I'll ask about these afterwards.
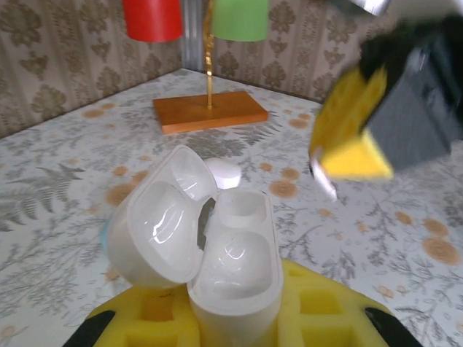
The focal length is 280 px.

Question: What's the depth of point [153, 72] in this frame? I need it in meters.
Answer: 0.751 metres

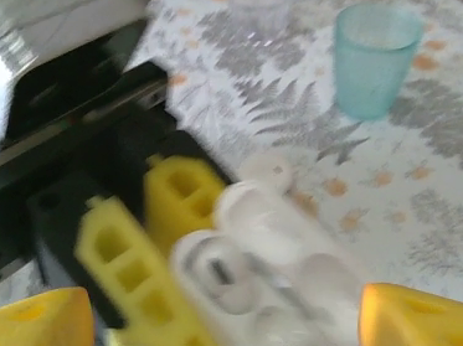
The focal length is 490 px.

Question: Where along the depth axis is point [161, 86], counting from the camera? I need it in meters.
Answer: 0.193 metres

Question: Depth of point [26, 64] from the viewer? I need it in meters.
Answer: 0.099 metres

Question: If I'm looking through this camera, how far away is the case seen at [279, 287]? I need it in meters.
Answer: 0.146 metres

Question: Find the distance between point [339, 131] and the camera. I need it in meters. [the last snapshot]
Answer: 0.483 metres

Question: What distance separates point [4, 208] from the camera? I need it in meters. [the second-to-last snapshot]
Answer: 0.350 metres

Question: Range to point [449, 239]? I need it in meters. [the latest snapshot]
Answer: 0.401 metres

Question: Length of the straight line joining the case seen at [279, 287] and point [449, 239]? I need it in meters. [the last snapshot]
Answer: 0.304 metres

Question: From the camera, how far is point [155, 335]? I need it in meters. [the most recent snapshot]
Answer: 0.140 metres

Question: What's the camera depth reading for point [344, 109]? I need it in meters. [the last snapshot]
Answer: 0.491 metres

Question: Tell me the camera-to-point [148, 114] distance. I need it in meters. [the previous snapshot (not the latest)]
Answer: 0.572 metres

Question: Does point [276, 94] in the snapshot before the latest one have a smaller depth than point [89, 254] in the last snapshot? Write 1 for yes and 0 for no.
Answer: 0

